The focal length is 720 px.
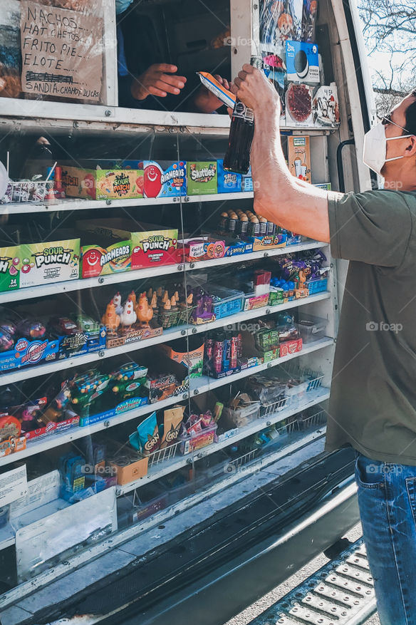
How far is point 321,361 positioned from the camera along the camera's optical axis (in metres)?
4.06

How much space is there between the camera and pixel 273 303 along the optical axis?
3.66 meters

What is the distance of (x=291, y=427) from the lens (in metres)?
3.91

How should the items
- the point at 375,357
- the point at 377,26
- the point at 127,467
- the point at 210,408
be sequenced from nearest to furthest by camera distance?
1. the point at 375,357
2. the point at 127,467
3. the point at 210,408
4. the point at 377,26

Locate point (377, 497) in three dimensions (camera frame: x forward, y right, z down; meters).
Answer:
(2.29, 0.53, 0.58)

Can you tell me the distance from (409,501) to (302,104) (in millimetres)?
2021

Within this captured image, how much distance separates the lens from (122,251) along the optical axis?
2858 millimetres

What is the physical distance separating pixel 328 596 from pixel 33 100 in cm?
212

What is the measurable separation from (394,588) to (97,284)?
1459 millimetres

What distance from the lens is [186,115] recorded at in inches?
114

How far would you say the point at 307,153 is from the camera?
3.78m

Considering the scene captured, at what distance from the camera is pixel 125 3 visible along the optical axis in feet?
10.2

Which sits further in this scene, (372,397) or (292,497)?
(292,497)

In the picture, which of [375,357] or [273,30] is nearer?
[375,357]

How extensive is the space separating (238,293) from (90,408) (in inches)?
39.3

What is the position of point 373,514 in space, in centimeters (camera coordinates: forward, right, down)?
(230, 52, 64)

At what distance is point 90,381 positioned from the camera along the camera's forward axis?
285 centimetres

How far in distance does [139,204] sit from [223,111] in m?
1.02

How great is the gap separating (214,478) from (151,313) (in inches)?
33.5

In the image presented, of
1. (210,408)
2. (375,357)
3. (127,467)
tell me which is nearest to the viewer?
(375,357)

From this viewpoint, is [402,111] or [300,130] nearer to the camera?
[402,111]

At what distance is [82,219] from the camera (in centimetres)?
320

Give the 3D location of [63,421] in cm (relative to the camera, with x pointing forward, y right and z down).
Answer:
(271, -54, 41)
